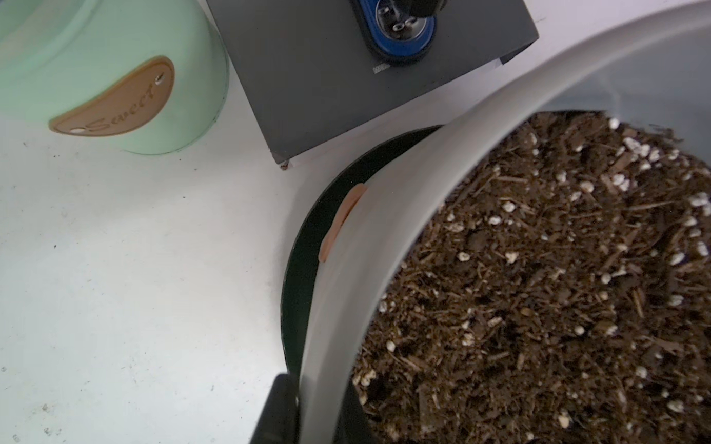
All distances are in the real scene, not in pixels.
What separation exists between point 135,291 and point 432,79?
0.231 metres

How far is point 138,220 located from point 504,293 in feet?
0.724

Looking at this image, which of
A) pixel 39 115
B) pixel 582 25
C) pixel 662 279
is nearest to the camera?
pixel 39 115

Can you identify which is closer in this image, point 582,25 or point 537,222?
point 537,222

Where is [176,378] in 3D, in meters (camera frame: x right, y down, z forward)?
(-0.122, 0.099, 0.229)

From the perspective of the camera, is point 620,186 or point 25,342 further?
point 25,342

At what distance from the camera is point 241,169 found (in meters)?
0.227

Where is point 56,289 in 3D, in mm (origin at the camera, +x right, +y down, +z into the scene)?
(-205, 43, 216)

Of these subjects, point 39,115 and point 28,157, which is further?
point 28,157

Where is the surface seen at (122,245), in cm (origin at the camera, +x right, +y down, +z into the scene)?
(-16.0, 1.5, 22.0)

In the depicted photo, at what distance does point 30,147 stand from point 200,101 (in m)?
0.135

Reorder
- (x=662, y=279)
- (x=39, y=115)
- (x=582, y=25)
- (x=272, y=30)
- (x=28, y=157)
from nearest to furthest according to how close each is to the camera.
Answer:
(x=39, y=115)
(x=662, y=279)
(x=272, y=30)
(x=28, y=157)
(x=582, y=25)

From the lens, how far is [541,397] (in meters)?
0.149

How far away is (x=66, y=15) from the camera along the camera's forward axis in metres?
0.086

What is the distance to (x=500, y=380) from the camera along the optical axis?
14.6 cm

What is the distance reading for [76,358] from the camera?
22.0 cm

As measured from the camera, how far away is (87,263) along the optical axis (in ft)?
0.714

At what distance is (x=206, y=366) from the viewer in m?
0.231

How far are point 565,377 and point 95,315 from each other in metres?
0.267

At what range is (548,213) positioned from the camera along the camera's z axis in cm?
14.1

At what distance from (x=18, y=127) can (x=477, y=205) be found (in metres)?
0.292

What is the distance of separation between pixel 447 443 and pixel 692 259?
114 mm

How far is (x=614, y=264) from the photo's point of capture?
14.9 centimetres
